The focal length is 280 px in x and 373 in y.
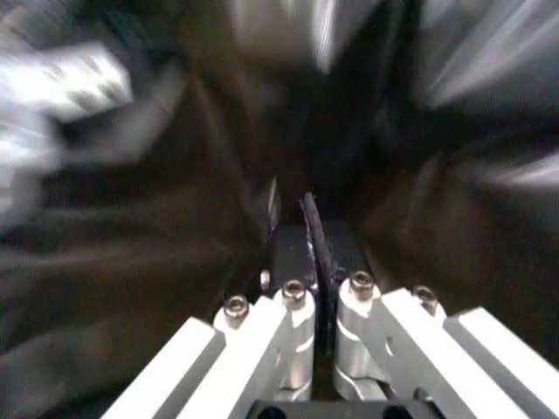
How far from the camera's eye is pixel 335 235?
4.44 inches

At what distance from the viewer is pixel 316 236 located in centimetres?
11.2

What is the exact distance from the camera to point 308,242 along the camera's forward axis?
0.111 metres

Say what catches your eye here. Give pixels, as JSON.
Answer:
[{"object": "garbage bag", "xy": [175, 245]}]
